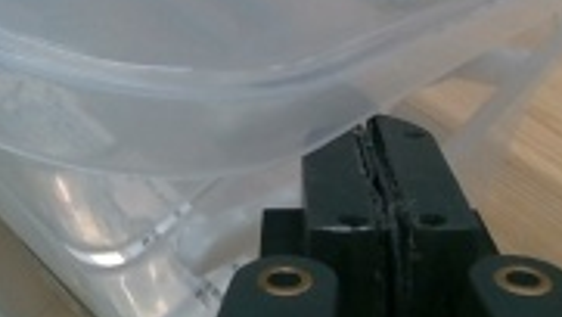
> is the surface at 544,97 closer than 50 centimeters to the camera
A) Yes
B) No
A
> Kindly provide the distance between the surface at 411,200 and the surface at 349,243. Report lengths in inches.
0.4 inches
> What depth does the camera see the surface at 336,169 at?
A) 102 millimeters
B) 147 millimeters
A
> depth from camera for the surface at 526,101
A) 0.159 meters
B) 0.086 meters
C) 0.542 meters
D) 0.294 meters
D
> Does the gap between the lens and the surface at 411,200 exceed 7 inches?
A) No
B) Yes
A
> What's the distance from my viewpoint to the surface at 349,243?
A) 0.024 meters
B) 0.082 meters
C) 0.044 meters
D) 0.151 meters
B
